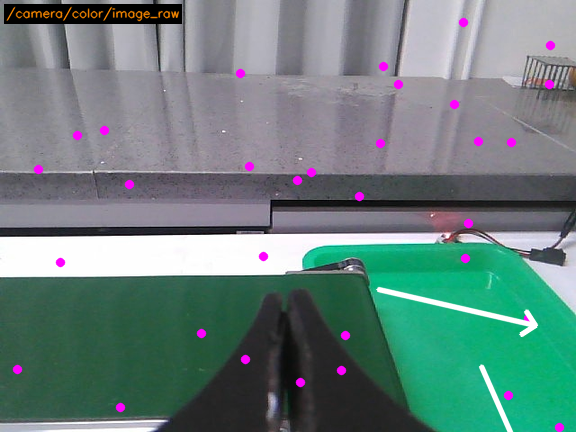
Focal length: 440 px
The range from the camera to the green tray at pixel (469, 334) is 449 mm.
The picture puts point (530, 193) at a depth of 603 mm.
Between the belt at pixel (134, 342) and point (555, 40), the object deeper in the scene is point (555, 40).
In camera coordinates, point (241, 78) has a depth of 1048 mm.
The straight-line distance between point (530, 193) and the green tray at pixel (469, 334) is 257 mm.
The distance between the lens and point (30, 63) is 1076 mm.
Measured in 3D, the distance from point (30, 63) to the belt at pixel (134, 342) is 995 mm.
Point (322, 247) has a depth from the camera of 534 mm.
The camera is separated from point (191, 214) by 595 mm.
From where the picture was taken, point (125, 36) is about 1037 mm away.
